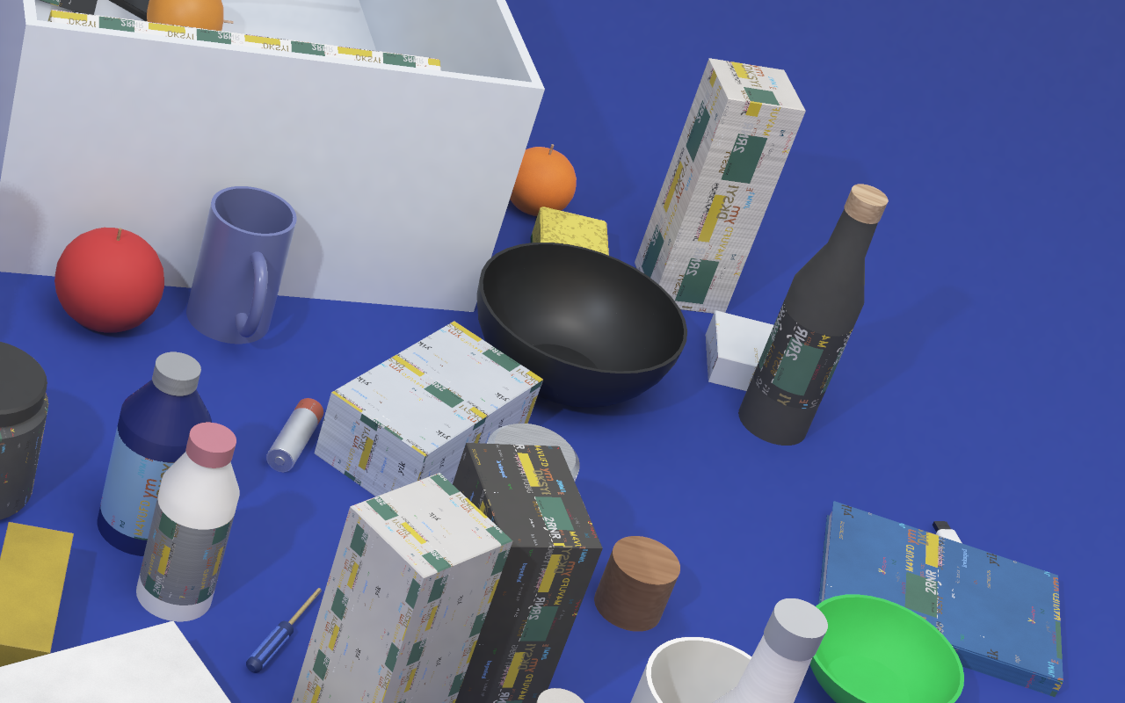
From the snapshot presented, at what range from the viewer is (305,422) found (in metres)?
1.650

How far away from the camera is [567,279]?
6.125ft

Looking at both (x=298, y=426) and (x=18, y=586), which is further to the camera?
(x=298, y=426)

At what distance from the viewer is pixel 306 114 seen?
1.704 m

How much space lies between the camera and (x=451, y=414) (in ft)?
5.382

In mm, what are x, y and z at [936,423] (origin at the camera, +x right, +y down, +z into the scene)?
(325, 62, 1929)

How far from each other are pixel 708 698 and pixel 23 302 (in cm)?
62.2

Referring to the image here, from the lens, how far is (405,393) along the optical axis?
1.645 metres

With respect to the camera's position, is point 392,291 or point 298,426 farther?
point 392,291

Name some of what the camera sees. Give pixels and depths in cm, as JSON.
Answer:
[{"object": "block", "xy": [31, 590], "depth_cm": 140.4}, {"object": "book", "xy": [952, 594], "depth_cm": 171.1}]

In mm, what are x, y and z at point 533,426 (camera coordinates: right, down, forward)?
(-21, 52, 1551)

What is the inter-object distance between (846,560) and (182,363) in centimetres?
55.1

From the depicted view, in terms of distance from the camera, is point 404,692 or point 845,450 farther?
point 845,450

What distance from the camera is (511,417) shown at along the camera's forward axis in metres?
1.697

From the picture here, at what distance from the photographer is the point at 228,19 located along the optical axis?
2.142 metres

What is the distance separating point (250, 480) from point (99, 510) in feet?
0.415

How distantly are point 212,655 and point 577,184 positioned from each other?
0.759 m

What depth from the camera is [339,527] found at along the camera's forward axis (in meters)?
1.597
